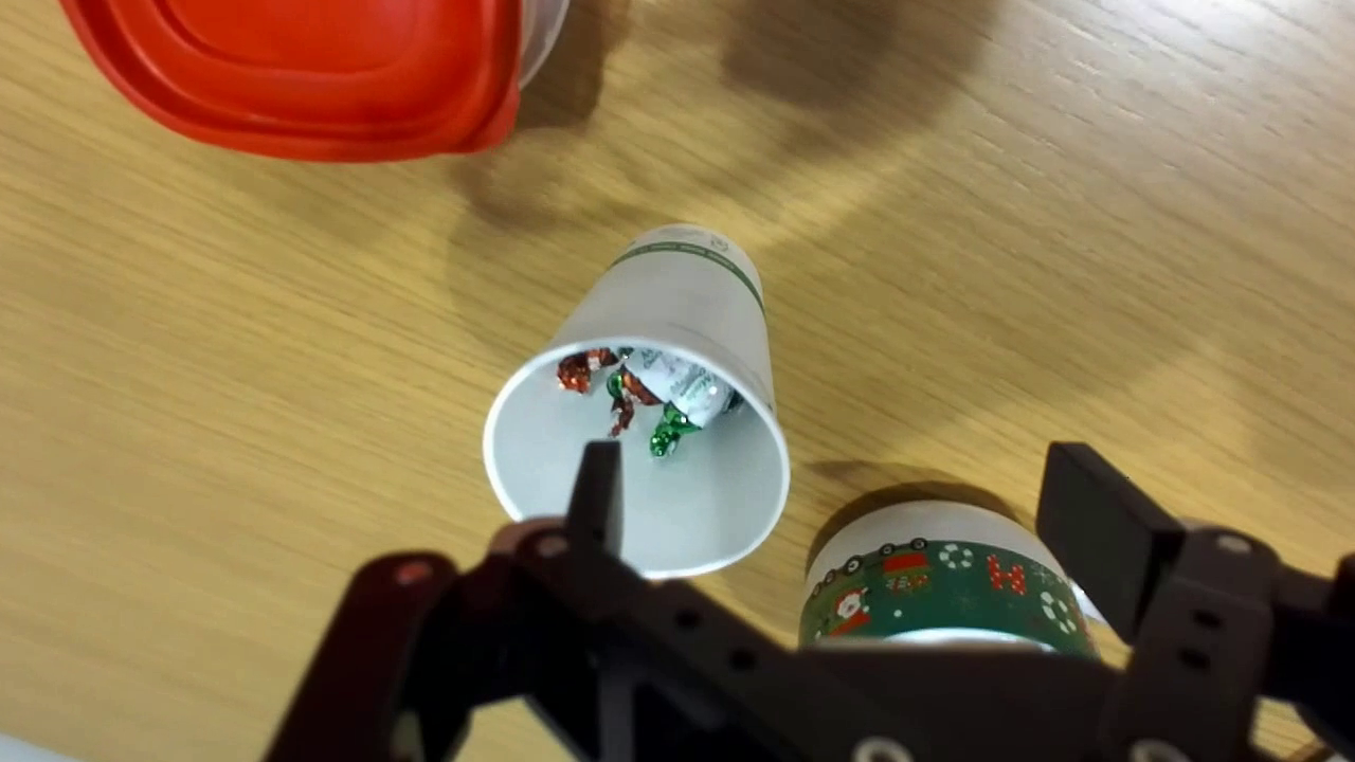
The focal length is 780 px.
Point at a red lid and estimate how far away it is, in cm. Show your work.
Pixel: (322, 80)
Endpoints: (112, 80), (516, 80)
Size in pixels = 516 - 112 = 404 px
Actual size: about 10.0 cm
Distance = focal length * actual size / size in pixels = 780 * 10.0 / 404 = 19.3 cm
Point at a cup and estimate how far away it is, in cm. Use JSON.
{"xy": [670, 303], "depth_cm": 22.5}
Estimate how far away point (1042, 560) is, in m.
0.305
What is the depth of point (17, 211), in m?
0.333
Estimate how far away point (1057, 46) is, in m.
0.243
